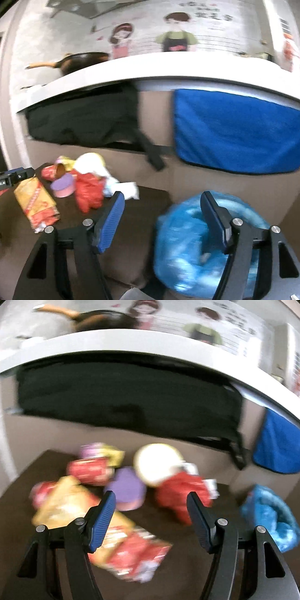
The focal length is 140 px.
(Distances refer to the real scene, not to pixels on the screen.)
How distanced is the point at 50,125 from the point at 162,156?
0.441m

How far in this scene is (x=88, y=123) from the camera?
1.232 feet

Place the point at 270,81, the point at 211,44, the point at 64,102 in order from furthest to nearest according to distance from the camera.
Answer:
the point at 211,44 > the point at 64,102 > the point at 270,81

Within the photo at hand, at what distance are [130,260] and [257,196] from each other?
343mm

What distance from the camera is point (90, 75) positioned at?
30.2cm

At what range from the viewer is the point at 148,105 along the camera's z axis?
30.7 centimetres

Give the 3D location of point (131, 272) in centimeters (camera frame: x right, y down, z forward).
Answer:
(-3.7, 20.4, 17.2)

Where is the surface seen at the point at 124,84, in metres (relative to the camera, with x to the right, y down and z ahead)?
(-0.065, -0.158, 0.312)

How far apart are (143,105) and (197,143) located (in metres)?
0.147

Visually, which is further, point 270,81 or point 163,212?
point 163,212

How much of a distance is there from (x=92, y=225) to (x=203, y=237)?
21.1 cm

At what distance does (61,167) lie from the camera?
42.3cm

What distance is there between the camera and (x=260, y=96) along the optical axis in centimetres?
21.7

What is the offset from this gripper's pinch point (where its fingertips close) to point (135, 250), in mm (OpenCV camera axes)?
(-44, 143, 87)

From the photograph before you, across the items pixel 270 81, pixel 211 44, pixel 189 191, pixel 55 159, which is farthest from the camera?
pixel 211 44

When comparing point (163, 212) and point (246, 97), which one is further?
point (163, 212)

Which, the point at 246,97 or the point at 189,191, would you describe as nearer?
the point at 246,97

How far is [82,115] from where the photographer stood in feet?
1.221

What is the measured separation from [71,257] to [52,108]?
1.551 feet

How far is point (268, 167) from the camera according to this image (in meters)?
0.240

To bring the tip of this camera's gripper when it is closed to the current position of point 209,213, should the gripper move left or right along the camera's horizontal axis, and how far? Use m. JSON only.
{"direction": "right", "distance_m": 0.028}

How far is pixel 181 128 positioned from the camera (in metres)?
0.285

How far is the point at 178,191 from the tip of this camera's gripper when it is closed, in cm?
25.3

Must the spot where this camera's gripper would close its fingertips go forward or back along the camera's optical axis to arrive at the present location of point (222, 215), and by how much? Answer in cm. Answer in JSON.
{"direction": "back", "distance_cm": 5.5}

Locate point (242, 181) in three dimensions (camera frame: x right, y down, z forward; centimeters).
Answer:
(22.5, 7.6, 28.8)

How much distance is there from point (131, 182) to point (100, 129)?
0.545 feet

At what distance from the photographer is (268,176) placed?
0.256 m
